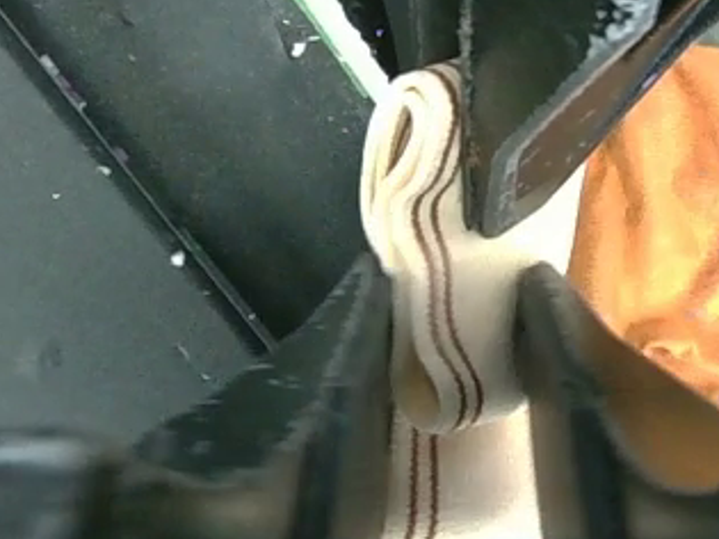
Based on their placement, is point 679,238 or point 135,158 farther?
point 679,238

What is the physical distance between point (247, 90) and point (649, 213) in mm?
78

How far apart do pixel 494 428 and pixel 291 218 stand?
0.049m

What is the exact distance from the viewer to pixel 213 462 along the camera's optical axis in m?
0.076

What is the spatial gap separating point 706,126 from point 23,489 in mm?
156

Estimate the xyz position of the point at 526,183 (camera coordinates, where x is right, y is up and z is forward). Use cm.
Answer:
(2.4, 1.2, 12.5)

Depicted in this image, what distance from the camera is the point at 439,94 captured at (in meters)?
0.130

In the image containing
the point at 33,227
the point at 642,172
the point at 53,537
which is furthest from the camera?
the point at 642,172

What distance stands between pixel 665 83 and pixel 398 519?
0.301 ft

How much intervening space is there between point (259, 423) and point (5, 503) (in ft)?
0.165

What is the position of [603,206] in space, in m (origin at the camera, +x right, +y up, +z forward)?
(0.046, 0.012, 0.164)

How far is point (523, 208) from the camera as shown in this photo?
0.439 feet

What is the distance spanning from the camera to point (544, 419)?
11.4 centimetres

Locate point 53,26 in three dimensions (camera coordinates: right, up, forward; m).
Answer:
(-0.047, 0.038, 0.142)

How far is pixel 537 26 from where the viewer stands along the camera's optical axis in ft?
0.279

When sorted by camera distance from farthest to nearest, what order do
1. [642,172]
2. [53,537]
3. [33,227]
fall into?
[642,172] → [33,227] → [53,537]

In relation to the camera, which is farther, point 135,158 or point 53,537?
point 135,158

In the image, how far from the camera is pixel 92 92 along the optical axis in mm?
145

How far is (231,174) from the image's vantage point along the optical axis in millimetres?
150

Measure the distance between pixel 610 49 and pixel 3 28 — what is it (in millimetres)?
95

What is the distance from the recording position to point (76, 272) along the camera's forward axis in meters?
0.142

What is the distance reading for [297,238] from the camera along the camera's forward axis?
0.155 metres

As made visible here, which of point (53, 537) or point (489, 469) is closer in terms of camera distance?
point (53, 537)
